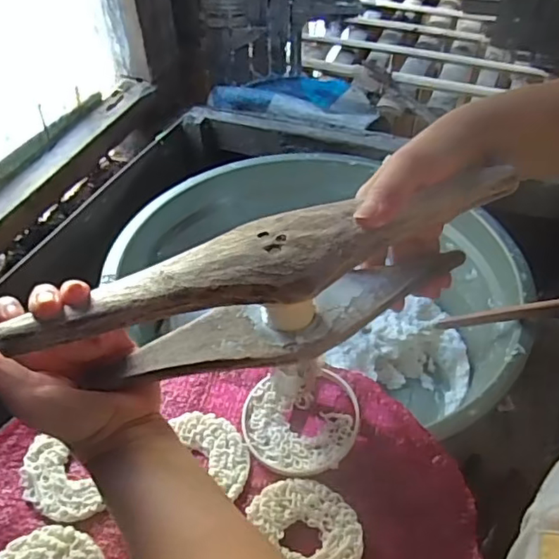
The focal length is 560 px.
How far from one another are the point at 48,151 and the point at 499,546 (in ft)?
2.269

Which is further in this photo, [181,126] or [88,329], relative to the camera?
[181,126]

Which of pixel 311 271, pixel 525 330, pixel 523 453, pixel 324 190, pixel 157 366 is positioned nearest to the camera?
pixel 311 271

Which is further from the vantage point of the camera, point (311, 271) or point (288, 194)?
point (288, 194)

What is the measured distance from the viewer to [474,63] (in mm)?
948

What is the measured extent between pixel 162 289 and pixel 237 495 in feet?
0.543

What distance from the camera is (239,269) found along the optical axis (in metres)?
0.313

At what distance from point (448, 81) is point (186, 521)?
82.1 centimetres

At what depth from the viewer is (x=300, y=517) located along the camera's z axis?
1.209ft

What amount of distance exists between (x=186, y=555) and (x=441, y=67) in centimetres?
89.0

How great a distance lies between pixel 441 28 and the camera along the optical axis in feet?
3.409

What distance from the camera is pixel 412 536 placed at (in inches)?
14.09

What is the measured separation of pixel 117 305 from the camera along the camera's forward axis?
1.008ft

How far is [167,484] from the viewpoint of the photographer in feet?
0.986

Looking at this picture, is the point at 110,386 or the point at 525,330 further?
the point at 525,330

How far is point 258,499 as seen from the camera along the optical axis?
0.374 meters

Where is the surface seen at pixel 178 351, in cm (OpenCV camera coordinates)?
(-6.5, 4.7, 35.2)

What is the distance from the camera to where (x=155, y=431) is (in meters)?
0.341

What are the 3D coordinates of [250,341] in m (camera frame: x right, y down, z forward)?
(-0.019, 0.041, 0.356)

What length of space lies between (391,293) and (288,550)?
182mm

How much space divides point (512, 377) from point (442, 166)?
20.9cm

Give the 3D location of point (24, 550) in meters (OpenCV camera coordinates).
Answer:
(-0.166, 0.177, 0.350)

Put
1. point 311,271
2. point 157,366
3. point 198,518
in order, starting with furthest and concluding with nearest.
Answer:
point 157,366
point 311,271
point 198,518
